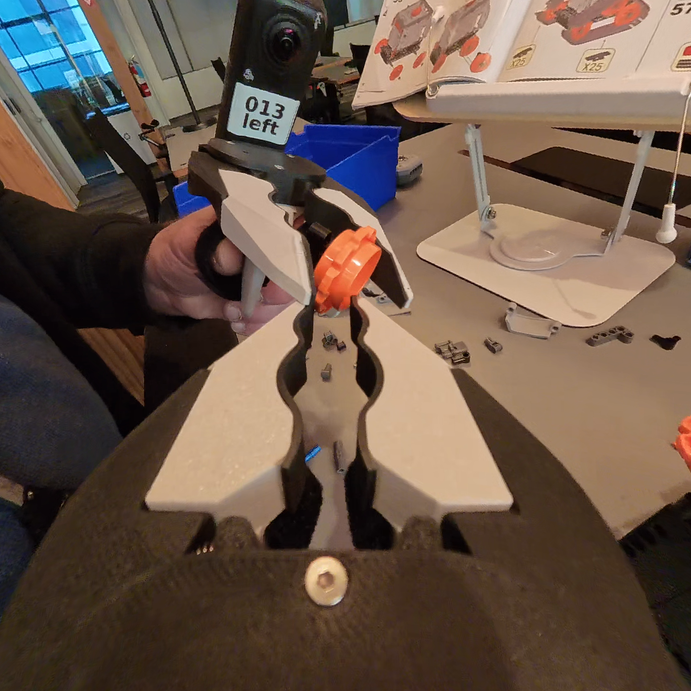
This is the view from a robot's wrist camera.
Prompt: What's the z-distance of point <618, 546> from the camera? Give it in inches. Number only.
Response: 2.4

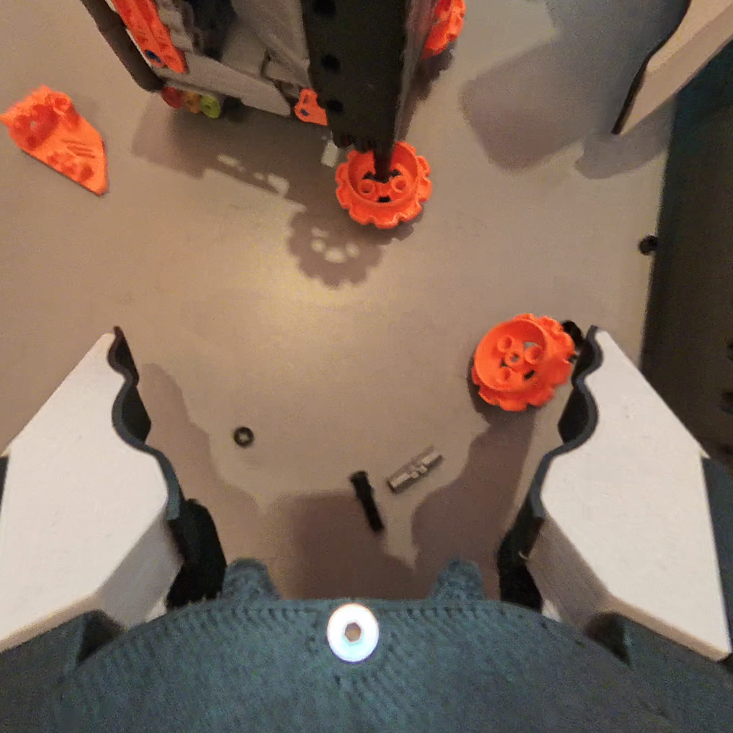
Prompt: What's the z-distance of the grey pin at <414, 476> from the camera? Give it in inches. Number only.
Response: 6.7

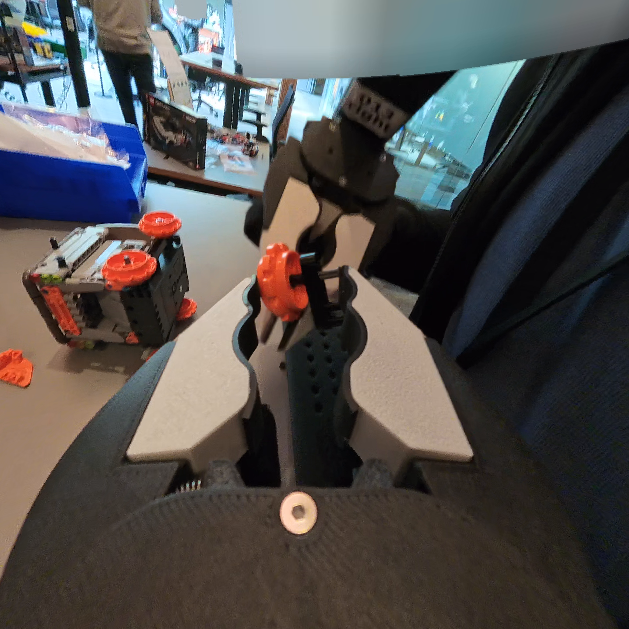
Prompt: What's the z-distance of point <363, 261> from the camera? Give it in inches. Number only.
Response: 7.4

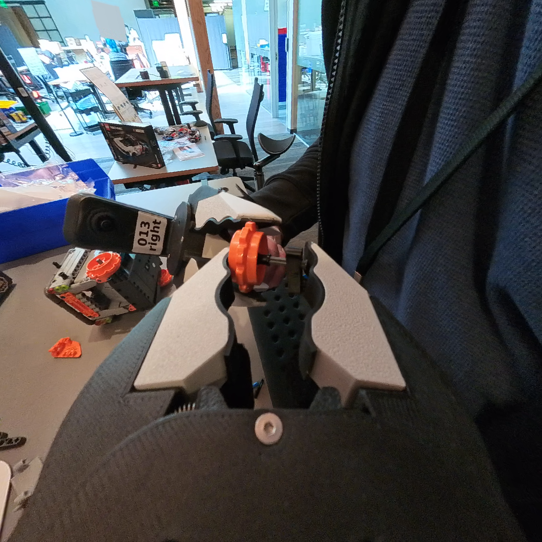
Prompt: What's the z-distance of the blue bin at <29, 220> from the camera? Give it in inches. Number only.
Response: 17.1

